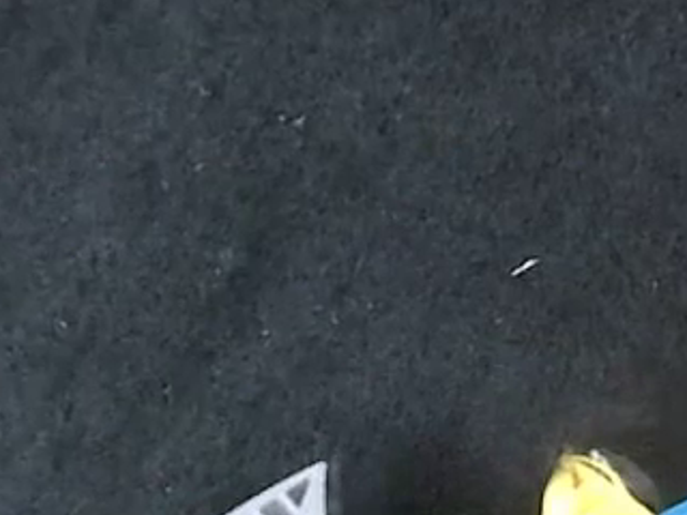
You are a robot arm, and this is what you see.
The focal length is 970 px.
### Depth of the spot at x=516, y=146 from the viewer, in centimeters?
14.8 centimeters.

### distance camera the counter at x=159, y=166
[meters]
0.145 meters.

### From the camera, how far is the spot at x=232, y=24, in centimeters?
14.9 centimeters.

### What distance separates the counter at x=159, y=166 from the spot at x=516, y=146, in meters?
0.053 meters.

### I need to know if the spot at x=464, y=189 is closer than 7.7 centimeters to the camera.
Nope.

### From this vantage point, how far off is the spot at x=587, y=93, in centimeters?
15.0 centimeters.

